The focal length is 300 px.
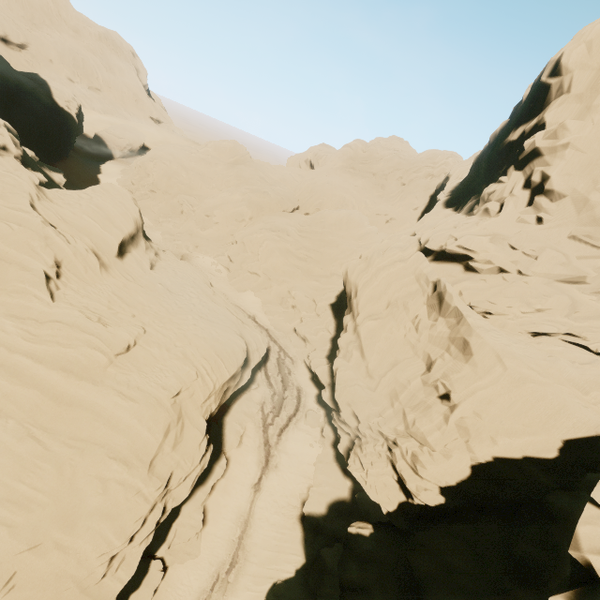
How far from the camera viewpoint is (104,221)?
23344 mm

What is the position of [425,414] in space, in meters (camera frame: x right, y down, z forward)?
(7.37, 6.77, 17.67)

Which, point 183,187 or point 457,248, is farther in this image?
point 183,187

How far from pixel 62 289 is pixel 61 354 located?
5.09m

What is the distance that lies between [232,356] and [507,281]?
1958cm

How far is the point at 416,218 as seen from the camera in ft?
166

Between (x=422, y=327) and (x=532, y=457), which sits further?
(x=422, y=327)

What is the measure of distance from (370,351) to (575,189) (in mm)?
15421

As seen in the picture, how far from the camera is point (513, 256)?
19422mm

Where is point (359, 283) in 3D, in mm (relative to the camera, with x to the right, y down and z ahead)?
(4800, -1323, 24188)

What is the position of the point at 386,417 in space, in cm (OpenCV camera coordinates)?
(586, 795, 2027)

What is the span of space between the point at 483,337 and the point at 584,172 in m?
10.9

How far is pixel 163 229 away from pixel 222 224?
10.2m

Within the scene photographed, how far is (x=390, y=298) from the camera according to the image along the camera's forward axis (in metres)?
21.8

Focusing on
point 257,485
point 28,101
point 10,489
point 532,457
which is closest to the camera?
point 10,489

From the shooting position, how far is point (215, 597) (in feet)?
63.2

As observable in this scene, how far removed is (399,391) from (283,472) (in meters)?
12.9

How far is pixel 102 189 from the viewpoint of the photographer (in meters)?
26.1

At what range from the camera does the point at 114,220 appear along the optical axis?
24250 millimetres

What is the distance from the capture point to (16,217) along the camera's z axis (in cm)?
1852

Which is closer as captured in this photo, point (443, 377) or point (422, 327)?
point (443, 377)

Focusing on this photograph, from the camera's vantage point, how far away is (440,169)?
163ft

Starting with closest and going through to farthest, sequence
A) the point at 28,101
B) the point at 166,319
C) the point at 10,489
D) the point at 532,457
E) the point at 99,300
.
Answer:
the point at 10,489, the point at 532,457, the point at 99,300, the point at 166,319, the point at 28,101
